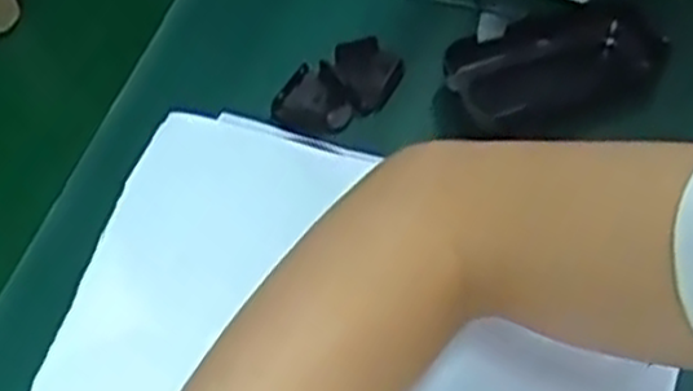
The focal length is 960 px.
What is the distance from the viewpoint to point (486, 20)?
521 millimetres

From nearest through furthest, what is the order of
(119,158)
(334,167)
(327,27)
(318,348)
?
(318,348) < (334,167) < (119,158) < (327,27)

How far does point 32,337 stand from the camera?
16.03 inches

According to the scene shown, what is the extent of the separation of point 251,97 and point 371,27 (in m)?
0.077

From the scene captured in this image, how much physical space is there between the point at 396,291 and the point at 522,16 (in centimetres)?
24.6

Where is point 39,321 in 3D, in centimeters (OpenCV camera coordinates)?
(-13.3, 5.4, 41.0)

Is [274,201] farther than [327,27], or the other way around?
[327,27]

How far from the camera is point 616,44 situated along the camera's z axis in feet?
1.664

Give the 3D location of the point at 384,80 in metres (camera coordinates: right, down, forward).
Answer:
(0.020, -0.061, 0.512)

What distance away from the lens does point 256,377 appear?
1.146 feet

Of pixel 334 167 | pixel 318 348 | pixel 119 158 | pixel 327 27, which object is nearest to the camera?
pixel 318 348

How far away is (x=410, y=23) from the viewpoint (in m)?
0.518

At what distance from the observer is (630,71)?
1.685 feet

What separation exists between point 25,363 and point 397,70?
240mm

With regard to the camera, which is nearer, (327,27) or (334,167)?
(334,167)

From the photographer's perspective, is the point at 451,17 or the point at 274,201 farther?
the point at 451,17

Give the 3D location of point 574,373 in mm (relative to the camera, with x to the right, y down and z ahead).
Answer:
(88, 68, 372)

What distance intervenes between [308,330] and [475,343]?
2.59 inches

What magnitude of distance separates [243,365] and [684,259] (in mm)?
158

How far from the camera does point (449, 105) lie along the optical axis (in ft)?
1.603

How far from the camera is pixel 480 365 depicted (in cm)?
36.9

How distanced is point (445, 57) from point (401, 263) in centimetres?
18.4

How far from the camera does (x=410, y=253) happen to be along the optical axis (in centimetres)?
34.9
